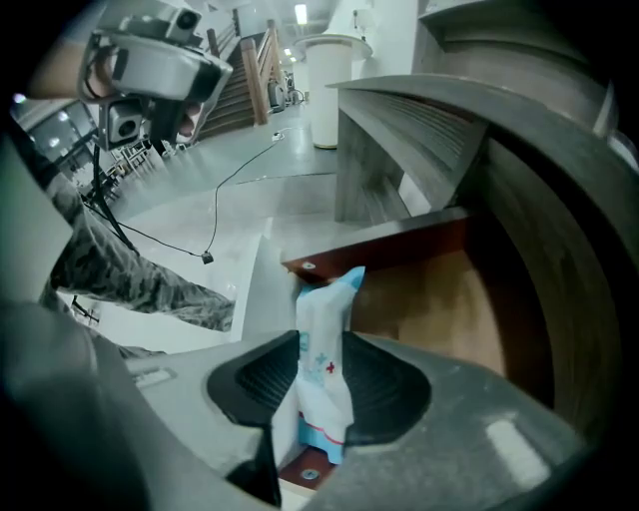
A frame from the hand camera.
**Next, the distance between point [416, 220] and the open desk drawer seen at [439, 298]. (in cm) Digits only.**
7.3

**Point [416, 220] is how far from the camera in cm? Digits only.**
9.6

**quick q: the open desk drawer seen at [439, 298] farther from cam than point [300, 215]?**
no

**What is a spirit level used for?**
A spirit level is used to check whether a surface is perfectly horizontal or vertical.

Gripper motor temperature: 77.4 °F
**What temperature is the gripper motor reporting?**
The gripper motor is reporting 77.4 °F.

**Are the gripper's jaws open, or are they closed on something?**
Closed on a packet.

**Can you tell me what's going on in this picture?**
A gripper is holding a small soft packet next to an open drawer in a grey piece of furniture, with a person in patterned trousers holding another device nearby and a staircase in the background.

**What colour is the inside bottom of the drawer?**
The bottom of the drawer is a light brown, wood-like colour.

